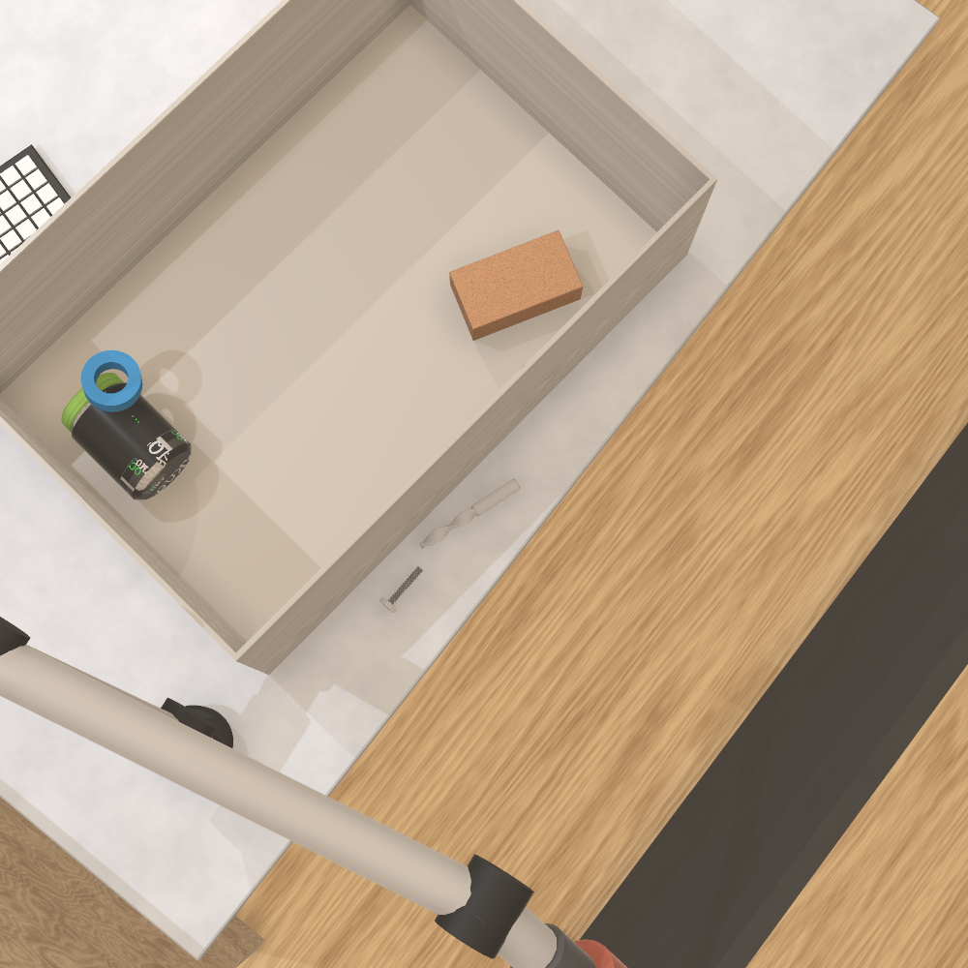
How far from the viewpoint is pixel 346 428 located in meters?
1.639

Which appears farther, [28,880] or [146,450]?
[28,880]

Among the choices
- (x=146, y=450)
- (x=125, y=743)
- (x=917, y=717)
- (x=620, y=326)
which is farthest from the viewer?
(x=620, y=326)

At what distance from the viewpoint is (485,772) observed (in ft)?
7.645

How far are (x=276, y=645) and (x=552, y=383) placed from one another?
1.236ft

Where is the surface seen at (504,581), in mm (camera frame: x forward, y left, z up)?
(2377, -30, -142)

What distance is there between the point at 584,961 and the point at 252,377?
681 mm

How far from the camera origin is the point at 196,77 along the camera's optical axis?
170.5 cm

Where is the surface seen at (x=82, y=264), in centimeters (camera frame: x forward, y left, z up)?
(156.6, 38.5, 21.1)

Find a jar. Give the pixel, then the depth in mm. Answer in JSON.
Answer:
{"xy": [128, 440], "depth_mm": 1558}

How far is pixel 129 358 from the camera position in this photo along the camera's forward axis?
1.561m

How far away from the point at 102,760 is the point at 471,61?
0.805 metres

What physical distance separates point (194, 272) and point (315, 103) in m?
0.219

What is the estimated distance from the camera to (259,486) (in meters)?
1.629

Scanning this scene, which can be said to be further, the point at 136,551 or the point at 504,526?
the point at 504,526

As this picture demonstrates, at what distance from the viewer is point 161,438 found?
5.135 ft

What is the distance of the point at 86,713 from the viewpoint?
3.947 ft

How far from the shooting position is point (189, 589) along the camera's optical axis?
158.5 cm
